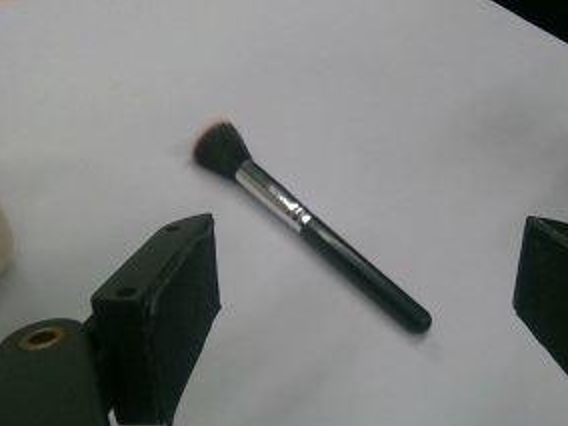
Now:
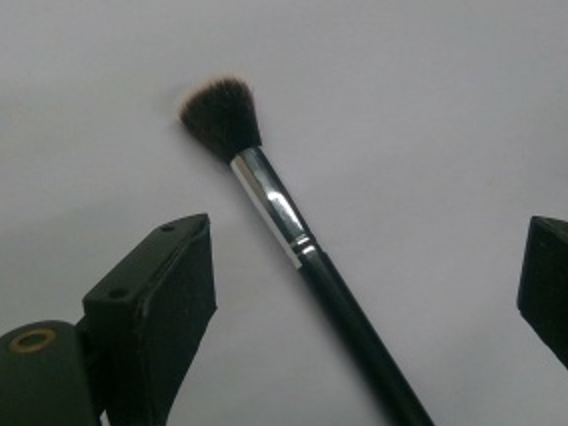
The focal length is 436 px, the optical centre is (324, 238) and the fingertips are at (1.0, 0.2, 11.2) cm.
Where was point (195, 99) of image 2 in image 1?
[203, 137]
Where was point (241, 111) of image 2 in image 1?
[236, 138]
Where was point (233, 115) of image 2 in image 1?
[229, 141]
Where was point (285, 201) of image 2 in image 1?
[278, 189]
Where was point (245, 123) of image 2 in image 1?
[240, 145]
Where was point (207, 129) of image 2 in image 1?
[213, 154]
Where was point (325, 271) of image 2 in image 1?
[323, 231]
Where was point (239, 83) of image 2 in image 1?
[230, 121]
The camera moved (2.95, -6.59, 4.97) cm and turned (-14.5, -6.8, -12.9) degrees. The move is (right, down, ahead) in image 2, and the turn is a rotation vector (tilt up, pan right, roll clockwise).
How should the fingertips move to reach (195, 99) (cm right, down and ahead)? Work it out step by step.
In image 1: (203, 137)
Lens distortion: small
Without the rotation = (203, 137) rotated by (14.5, 6.8, 12.9) degrees = (288, -6)
Parallax in y = -6 − 99 = -105 px
Pixels from centre = -6 − 238 = -244 px
Depth = (focal length × move down − pixels from centre × move ahead) / parallax = (436 × (-6.59) − (-244) × 4.97) / (-105) = (-2873.24 − (-1212.68)) / (-105) = -1660.56 / (-105) = 15.8 cm
Right of the camera = (x − centre x) × depth / focal length = (195 − 324) × 15.8 / 436 = -4.7 cm
Down from the camera = (y − centre y) × depth / focal length = (99 − 238) × 15.8 / 436 = -5.0 cm
From the fingertips = (right, down, depth) − fingertips = (-4.7, -5.0, 15.8) − (1.0, 0.2, 11.2) = (-5.7, -5.2, 4.6) cm
If I closed now, would that point be between the fingertips? no
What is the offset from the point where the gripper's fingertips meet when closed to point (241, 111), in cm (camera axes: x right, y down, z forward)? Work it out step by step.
In image 1: (236, 138)
Lens distortion: small
Without the rotation = (236, 138) rotated by (14.5, 6.8, 12.9) degrees = (322, 2)
Parallax in y = 2 − 111 = -109 px
Pixels from centre = 2 − 238 = -236 px
Depth = (focal length × move down − pixels from centre × move ahead) / parallax = (436 × (-6.59) − (-236) × 4.97) / (-109) = (-2873.24 − (-1172.92)) / (-109) = -1700.32 / (-109) = 15.6 cm
Right of the camera = (x − centre x) × depth / focal length = (241 − 324) × 15.6 / 436 = -3.0 cm
Down from the camera = (y − centre y) × depth / focal length = (111 − 238) × 15.6 / 436 = -4.5 cm
From the fingertips = (right, down, depth) − fingertips = (-3.0, -4.5, 15.6) − (1.0, 0.2, 11.2) = (-4.0, -4.7, 4.4) cm
If I closed now, would that point be between the fingertips? no
